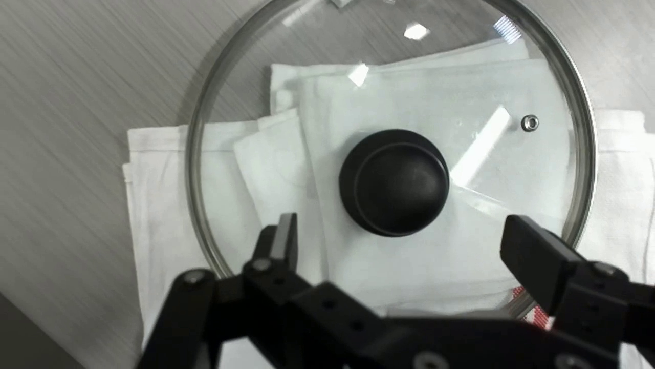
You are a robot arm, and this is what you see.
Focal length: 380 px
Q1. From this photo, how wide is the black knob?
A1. 2.4 in

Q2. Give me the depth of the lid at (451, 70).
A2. 8.9 in

